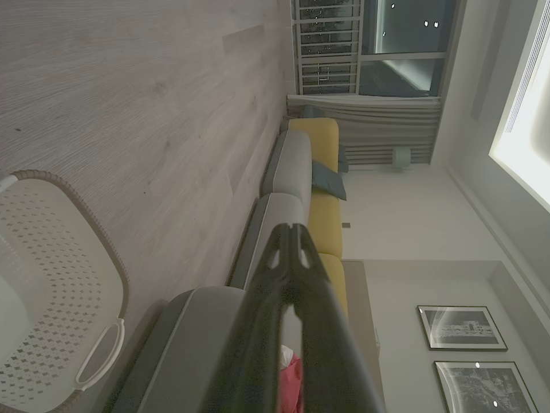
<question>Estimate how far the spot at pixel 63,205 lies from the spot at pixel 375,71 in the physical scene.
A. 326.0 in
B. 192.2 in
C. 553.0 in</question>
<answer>B</answer>
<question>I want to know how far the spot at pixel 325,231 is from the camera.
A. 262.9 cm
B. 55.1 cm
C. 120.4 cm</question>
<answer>A</answer>
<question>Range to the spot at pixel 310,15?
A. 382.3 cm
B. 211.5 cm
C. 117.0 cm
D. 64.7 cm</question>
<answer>A</answer>
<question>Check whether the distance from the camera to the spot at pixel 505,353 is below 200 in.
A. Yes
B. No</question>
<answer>A</answer>
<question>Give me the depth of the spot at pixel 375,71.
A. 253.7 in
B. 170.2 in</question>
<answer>B</answer>
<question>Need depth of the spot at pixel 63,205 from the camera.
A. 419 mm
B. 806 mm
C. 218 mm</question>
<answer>A</answer>
